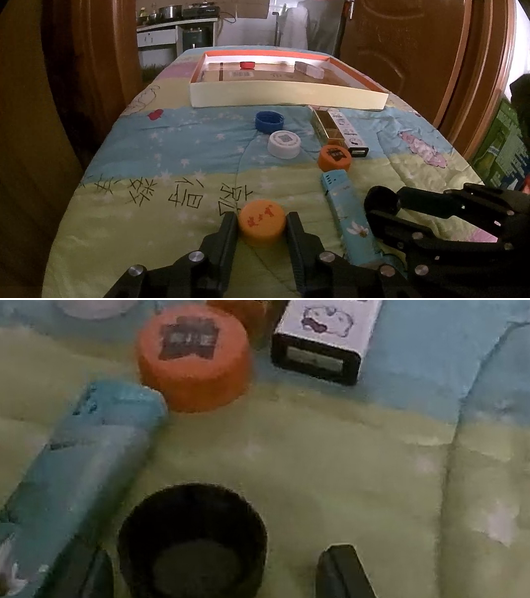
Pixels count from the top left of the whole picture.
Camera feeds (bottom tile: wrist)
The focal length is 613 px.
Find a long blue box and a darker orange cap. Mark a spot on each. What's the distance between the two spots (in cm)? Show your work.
Long blue box: at (51, 519), depth: about 12.4 cm
Darker orange cap: at (194, 359), depth: about 15.3 cm
Difference in the image plane: about 4.6 cm
Depth difference = 15.3 - 12.4 = 2.9 cm
Distance = sqrt(difference in the image plane^2 + depth difference^2) = sqrt(4.6^2 + 2.9^2) = 5.4 cm
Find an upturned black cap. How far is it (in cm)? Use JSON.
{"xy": [194, 552], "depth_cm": 12.8}
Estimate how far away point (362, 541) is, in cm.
13.2
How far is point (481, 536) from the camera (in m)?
0.131
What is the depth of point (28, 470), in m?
0.135
